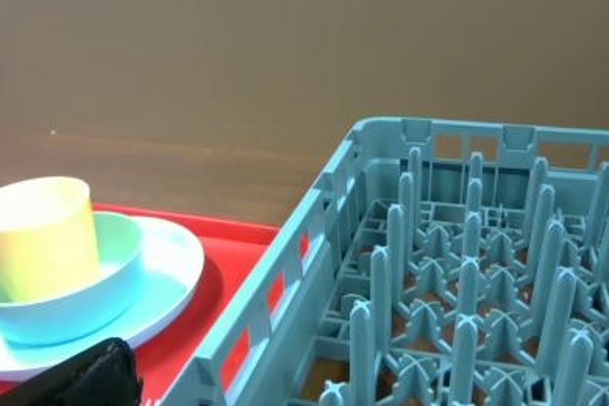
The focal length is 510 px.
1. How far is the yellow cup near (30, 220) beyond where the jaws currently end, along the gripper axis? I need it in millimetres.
approx. 219 mm
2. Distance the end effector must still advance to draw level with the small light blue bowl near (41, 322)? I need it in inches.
approx. 7.0 in
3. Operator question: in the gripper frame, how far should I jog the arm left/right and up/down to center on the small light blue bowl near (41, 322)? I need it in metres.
left 0.214 m, then down 0.144 m
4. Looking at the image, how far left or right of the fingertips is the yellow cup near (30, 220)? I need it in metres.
left 0.233 m
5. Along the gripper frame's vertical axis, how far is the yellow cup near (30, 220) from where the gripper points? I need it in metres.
down 0.094 m
